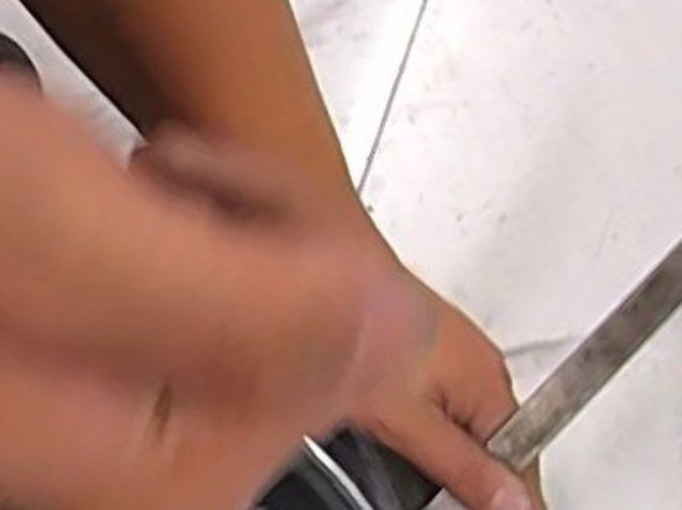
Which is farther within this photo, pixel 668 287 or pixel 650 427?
pixel 650 427

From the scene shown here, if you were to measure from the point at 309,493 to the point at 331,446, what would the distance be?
24 millimetres

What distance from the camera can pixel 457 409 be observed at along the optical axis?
0.416 meters

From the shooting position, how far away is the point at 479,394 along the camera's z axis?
1.384 feet

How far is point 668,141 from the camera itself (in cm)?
58.5

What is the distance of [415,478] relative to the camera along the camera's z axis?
433 millimetres

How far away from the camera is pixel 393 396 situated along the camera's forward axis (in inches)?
15.78

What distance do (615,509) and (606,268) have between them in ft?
0.419

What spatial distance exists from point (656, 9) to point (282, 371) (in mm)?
563

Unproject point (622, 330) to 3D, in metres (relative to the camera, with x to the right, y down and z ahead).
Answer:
(0.119, 0.032, 0.417)

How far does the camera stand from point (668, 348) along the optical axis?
534 mm

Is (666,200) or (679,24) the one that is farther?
(679,24)

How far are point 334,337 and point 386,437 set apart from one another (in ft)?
0.918

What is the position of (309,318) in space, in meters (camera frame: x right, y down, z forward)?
(-0.004, 0.008, 0.134)

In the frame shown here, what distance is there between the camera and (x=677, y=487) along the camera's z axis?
1.674ft

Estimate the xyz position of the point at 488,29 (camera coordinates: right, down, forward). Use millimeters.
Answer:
(93, -143, 623)

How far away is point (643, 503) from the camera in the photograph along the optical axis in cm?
51.0

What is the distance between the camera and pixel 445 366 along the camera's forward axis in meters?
0.414

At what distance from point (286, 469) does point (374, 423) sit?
0.217 feet

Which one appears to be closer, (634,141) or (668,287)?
(668,287)

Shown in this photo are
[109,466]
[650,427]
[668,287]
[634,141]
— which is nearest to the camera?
[109,466]

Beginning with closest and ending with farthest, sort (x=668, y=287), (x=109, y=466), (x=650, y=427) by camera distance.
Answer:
1. (x=109, y=466)
2. (x=668, y=287)
3. (x=650, y=427)

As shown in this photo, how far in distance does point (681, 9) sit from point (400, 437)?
0.375m
